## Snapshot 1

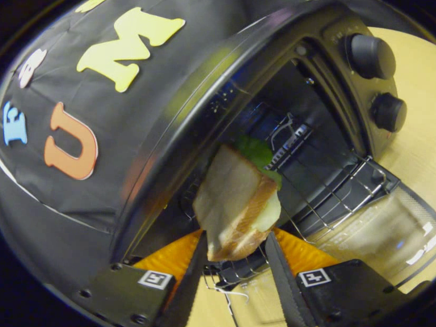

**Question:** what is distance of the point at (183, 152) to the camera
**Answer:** About 8.0 cm from the camera.

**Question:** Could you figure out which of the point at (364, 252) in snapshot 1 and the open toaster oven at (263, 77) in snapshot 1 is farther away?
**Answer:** My answer is the point at (364, 252) in snapshot 1.

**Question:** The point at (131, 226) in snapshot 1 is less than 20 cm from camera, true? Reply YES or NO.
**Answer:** YES.

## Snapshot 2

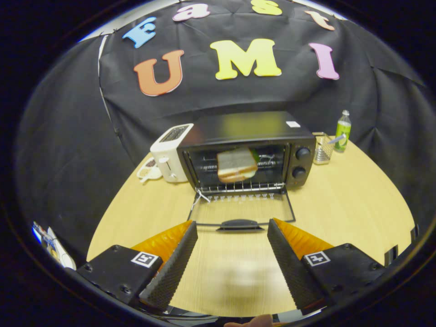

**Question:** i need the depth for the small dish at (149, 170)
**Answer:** I'd say 58.7 cm.

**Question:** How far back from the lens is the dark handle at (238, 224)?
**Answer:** 30.7 cm.

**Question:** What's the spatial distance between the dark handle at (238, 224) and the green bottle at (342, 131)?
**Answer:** Around 55.0 cm.

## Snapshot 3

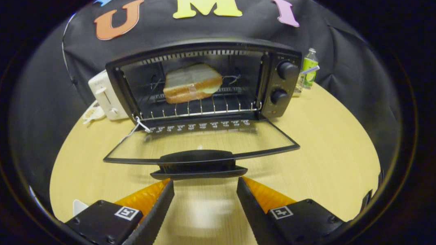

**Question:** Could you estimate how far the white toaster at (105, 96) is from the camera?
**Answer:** 23.8 cm, roughly.

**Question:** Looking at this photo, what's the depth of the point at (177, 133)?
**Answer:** I'd estimate 28.3 cm.

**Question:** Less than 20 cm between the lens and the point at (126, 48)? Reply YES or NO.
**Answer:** NO.

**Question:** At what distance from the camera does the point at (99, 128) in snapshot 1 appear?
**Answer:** 49.0 cm, roughly.

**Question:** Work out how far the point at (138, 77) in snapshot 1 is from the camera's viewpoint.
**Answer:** Its depth is about 43.9 cm.

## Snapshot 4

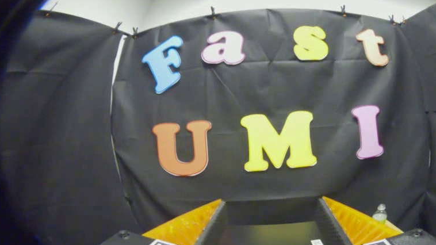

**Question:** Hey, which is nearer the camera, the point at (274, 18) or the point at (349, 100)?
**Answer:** That's the point at (349, 100).

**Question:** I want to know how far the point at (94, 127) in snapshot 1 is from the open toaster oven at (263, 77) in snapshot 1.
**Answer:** Around 63.1 cm, point to point.

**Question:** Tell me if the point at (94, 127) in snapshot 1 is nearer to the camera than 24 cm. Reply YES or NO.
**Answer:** NO.

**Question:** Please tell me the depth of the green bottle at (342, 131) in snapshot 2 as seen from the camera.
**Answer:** Roughly 42.1 cm.

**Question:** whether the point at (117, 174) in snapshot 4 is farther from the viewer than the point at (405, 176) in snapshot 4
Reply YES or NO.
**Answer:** YES.

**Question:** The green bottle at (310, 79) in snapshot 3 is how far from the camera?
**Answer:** Estimated at 40.9 cm.

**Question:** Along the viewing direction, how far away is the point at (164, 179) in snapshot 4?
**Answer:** It's about 91.1 cm away.

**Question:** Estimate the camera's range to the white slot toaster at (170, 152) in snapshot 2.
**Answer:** 43.1 cm.

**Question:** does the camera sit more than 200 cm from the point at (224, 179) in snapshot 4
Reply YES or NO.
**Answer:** NO.

